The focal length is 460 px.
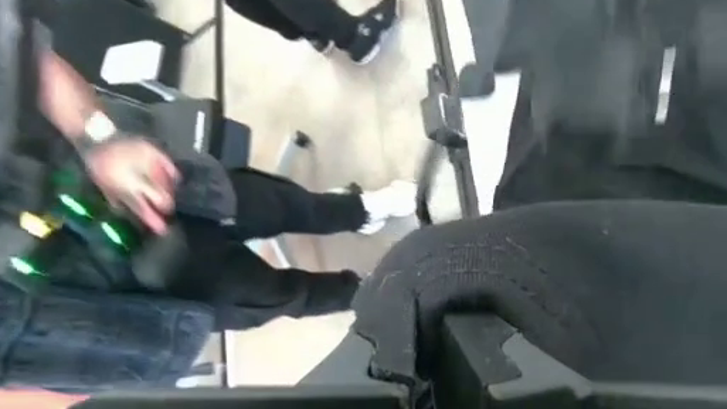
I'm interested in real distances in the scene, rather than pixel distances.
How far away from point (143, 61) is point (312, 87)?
0.884 meters

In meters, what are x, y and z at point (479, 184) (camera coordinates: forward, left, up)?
(0.514, -0.130, 0.022)

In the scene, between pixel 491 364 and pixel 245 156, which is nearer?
pixel 491 364

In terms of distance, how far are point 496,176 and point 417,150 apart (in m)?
1.150

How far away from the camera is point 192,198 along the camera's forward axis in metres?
0.978

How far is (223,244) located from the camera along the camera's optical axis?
106.8 centimetres

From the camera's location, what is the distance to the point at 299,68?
7.006ft

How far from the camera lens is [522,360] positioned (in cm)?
6.4

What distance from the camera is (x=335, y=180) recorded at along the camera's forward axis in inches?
73.16

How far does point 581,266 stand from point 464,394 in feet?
0.166

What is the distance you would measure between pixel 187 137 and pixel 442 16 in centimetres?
101.3

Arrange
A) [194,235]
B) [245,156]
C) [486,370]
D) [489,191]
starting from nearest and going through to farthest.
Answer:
[486,370] → [489,191] → [194,235] → [245,156]

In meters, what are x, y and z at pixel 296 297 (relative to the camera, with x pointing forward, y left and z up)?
(1.256, 0.182, -0.256)

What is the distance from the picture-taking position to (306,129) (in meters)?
2.019

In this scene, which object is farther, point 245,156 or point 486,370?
point 245,156

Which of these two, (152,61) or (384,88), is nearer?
(152,61)

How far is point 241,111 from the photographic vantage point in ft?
7.751

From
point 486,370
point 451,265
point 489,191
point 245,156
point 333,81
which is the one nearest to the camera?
point 486,370

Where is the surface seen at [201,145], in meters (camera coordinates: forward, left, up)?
(1.340, 0.467, 0.171)

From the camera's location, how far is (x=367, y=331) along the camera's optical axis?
74mm

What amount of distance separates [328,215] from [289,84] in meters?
0.956

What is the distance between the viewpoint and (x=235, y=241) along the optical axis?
3.730 feet

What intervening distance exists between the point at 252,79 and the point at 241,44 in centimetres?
28.6
